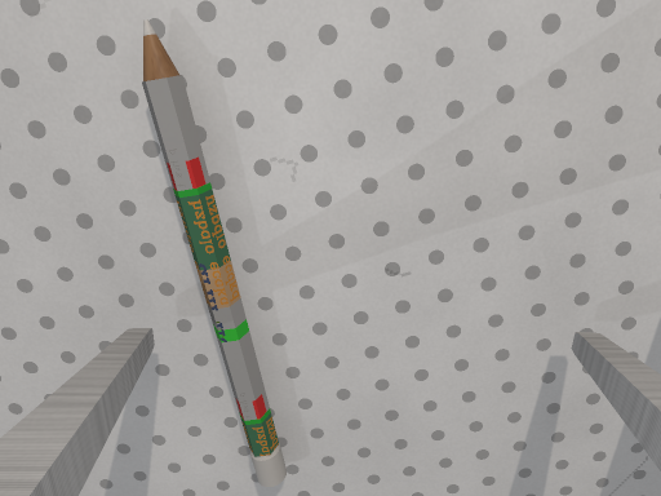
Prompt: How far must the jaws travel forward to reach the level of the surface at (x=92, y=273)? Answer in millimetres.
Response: 7 mm

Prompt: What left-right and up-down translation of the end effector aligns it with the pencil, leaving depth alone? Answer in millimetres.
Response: 32 mm left and 21 mm up

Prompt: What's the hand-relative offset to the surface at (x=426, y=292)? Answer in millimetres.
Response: 14 mm right, 8 mm up and 7 mm forward

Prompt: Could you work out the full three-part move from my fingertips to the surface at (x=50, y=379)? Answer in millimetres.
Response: 76 mm left, 16 mm down and 7 mm forward

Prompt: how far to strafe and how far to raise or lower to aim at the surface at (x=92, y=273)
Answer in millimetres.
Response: 61 mm left and 13 mm up

